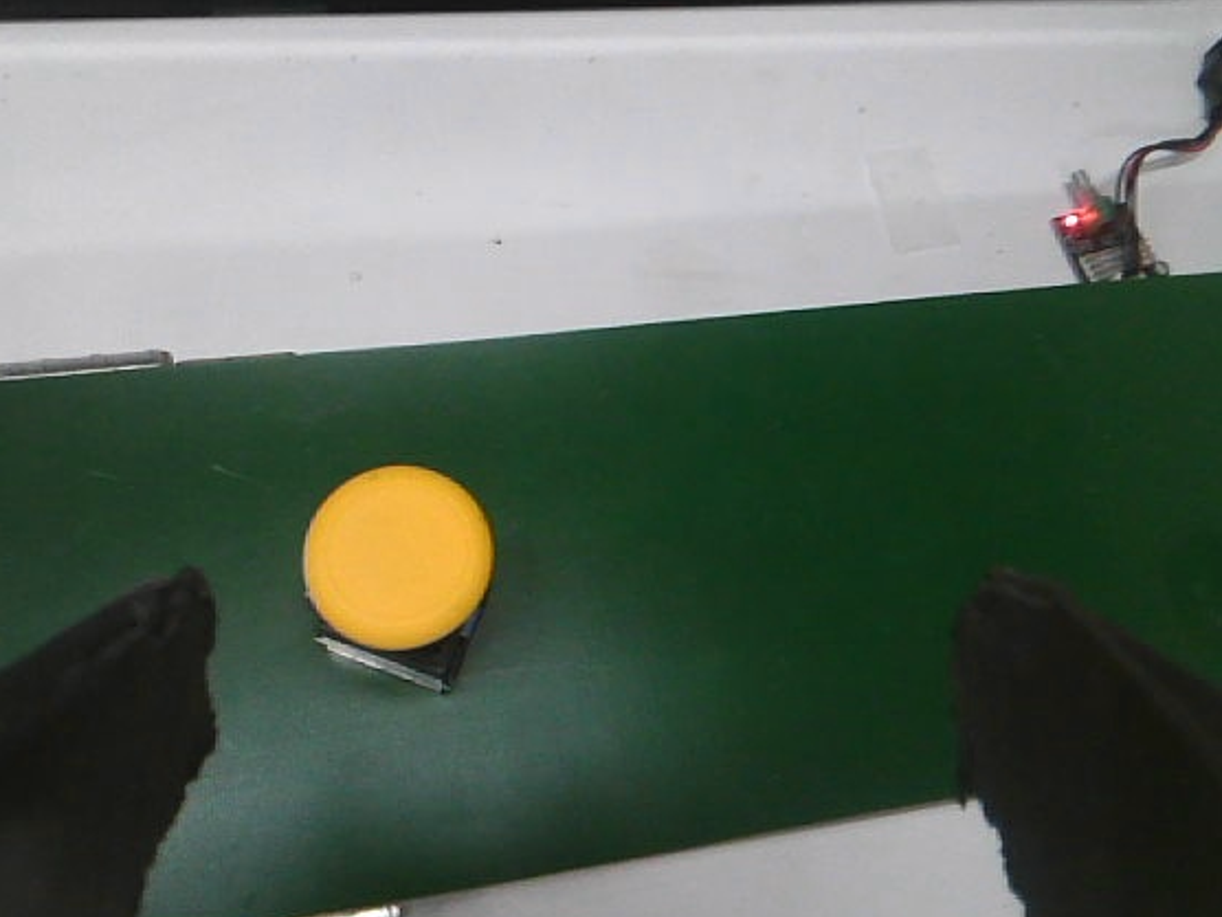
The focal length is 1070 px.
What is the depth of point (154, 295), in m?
0.379
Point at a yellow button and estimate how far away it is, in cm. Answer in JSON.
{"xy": [398, 550], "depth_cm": 24.1}
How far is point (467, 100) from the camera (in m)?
0.431
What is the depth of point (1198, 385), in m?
0.349
